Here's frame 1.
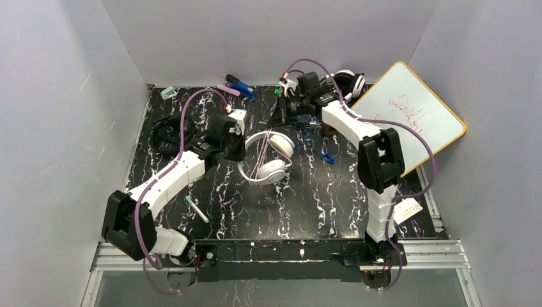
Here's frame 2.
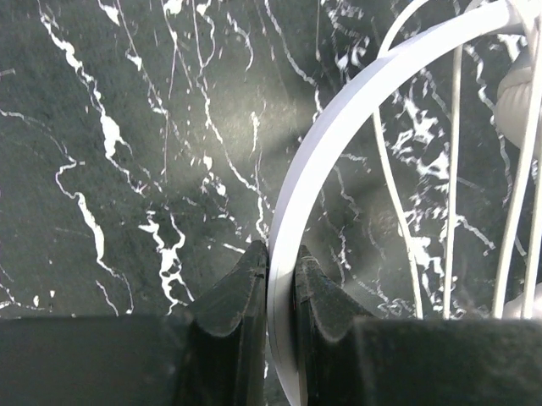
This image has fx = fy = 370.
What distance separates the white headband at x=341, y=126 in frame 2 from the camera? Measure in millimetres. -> 106 mm
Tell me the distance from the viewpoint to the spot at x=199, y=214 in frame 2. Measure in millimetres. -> 270 mm
